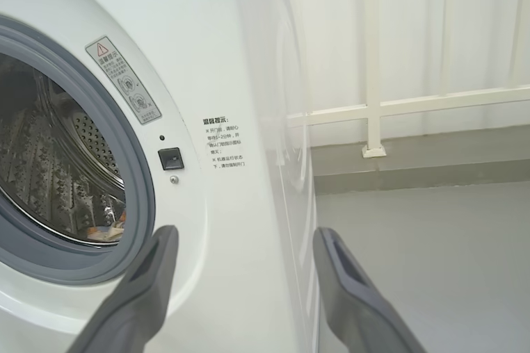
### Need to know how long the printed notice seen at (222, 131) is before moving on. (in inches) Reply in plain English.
Measured along its longest side, the printed notice seen at (222, 131) is about 1.8 in.

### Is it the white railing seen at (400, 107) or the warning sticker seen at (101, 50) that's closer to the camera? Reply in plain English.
Measured from the camera, the closer of the white railing seen at (400, 107) and the warning sticker seen at (101, 50) is the warning sticker.

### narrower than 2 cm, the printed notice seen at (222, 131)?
no

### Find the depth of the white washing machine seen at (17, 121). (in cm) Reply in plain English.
The white washing machine seen at (17, 121) lies at roughly 68.2 cm from the camera.

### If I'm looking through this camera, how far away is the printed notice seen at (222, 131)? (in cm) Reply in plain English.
The printed notice seen at (222, 131) lies at roughly 29.0 cm from the camera.

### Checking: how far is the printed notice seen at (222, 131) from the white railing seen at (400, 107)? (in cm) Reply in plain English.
The white railing seen at (400, 107) lies at a distance from the printed notice seen at (222, 131) of about 101.3 cm.

